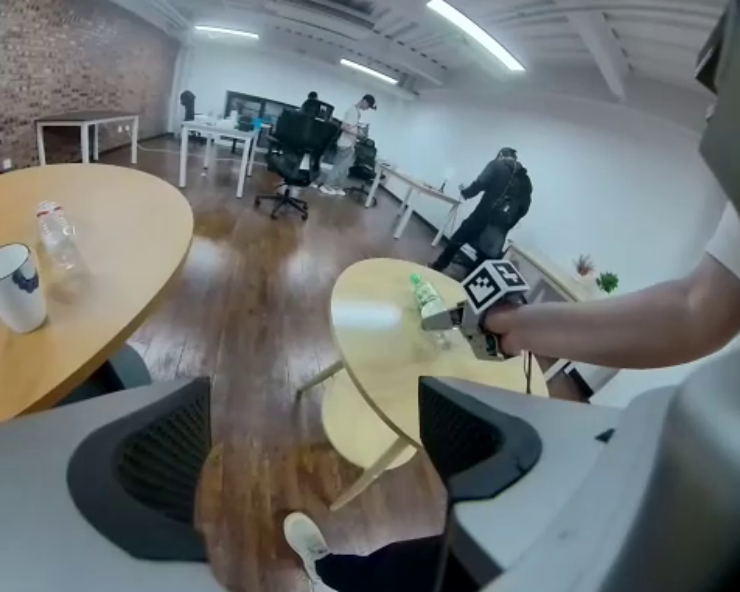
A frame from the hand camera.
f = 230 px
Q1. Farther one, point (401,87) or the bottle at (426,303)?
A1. point (401,87)

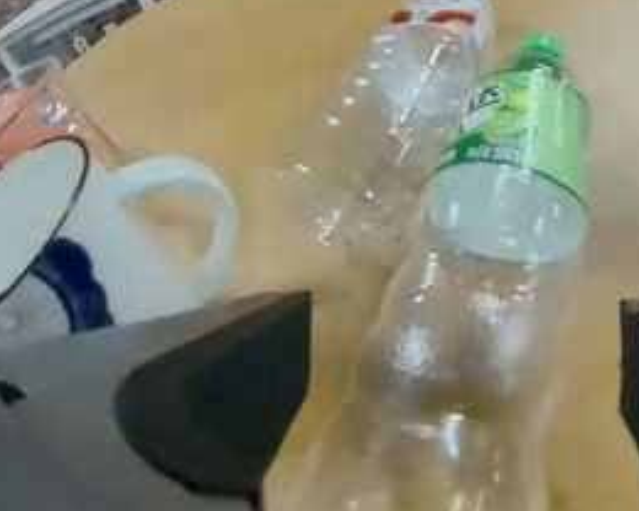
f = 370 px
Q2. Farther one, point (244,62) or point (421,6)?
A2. point (244,62)

